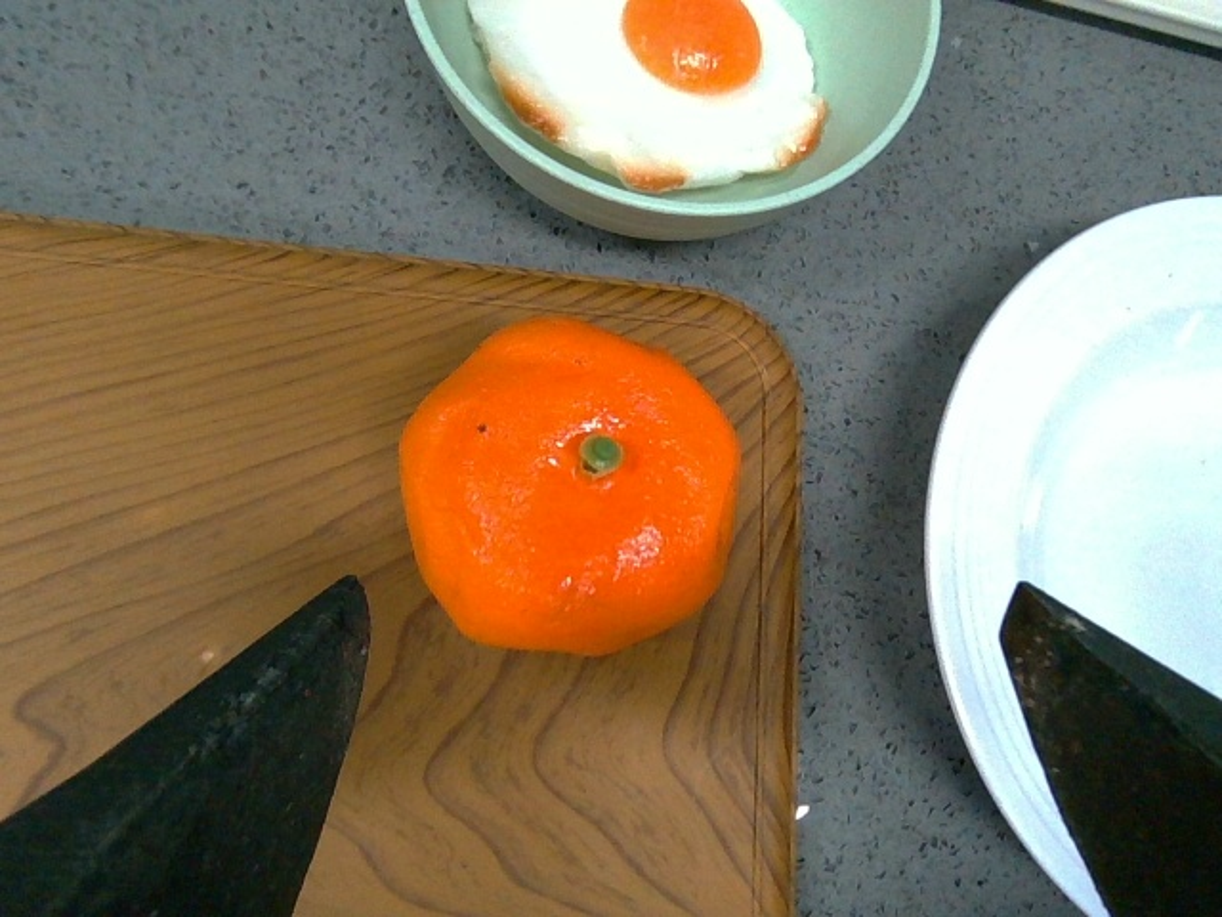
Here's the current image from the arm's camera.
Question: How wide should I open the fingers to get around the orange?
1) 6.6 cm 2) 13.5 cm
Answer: 1

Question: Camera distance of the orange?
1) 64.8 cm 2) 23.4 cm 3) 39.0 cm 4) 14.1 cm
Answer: 4

